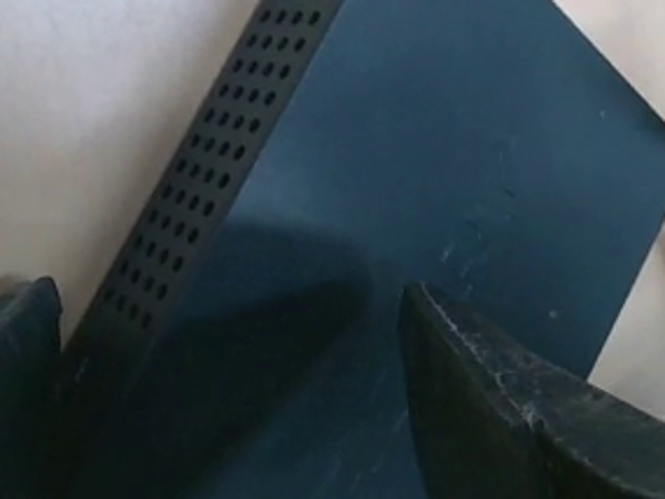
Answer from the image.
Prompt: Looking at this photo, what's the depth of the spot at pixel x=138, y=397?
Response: About 5.3 inches.

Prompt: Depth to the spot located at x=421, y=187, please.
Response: About 6.2 inches.

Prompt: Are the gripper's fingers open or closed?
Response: The gripper appears to be open, with its two fingers apart.

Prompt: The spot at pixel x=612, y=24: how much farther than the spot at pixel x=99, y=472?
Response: About 3.1 inches.

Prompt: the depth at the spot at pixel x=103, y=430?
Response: About 5.2 inches.

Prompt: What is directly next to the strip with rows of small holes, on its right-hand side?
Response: A flat, dark blue surface is directly next to the perforated strip.

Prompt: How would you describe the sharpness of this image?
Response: The image is somewhat soft and lacks fine detail.

